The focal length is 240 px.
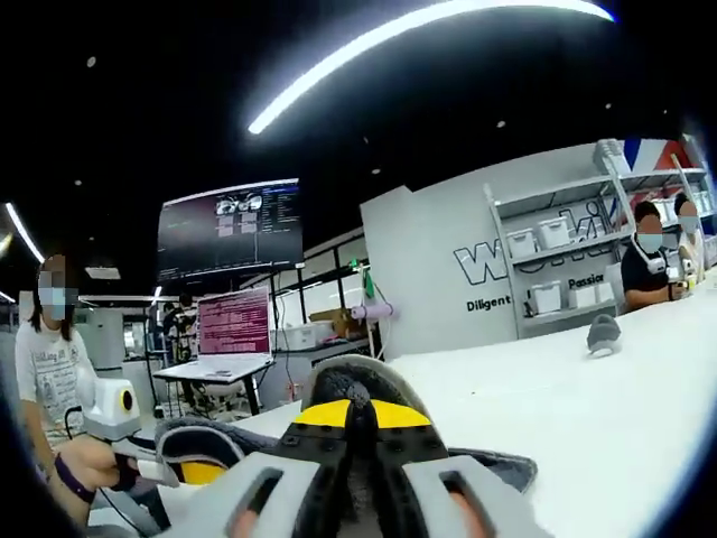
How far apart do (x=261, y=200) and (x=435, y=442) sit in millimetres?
884

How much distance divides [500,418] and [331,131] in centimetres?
274.5

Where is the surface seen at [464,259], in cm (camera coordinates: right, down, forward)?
(121.4, -34.7, 257.2)

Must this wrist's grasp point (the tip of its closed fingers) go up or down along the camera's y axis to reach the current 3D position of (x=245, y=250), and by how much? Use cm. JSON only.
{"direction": "up", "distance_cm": 18.8}

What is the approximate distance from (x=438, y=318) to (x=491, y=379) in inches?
88.51

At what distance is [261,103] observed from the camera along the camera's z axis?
4.909ft

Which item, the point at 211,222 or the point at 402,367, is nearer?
the point at 211,222

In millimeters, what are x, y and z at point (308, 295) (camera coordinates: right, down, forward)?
(-1016, 122, 4560)

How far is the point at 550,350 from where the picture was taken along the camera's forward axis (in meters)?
0.590

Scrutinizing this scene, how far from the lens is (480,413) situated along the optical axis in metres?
0.367

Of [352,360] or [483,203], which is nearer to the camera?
[352,360]

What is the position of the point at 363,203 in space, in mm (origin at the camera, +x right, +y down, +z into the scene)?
(42, -1226, 3231)

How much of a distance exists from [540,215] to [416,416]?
287.7 cm

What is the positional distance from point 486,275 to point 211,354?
2.642 meters

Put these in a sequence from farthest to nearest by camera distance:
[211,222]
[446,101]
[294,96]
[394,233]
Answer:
[394,233] > [446,101] > [294,96] > [211,222]

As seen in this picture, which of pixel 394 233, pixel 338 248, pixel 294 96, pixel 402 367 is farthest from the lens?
pixel 338 248

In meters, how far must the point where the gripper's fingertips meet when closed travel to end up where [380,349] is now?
2.937

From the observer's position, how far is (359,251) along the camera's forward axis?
3.946 meters

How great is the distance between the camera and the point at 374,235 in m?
3.135

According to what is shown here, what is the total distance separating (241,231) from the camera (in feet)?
2.423

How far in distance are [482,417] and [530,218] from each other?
8.533 ft

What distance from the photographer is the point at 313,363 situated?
7.059 ft

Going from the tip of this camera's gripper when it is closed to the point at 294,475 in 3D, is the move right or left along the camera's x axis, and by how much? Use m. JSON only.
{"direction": "left", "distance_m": 0.029}

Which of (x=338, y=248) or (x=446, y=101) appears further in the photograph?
(x=338, y=248)

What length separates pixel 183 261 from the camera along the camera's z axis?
2.212 feet

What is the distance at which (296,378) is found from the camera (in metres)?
2.185

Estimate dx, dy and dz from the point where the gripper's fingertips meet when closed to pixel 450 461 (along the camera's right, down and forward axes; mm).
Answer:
(16, -3, -74)
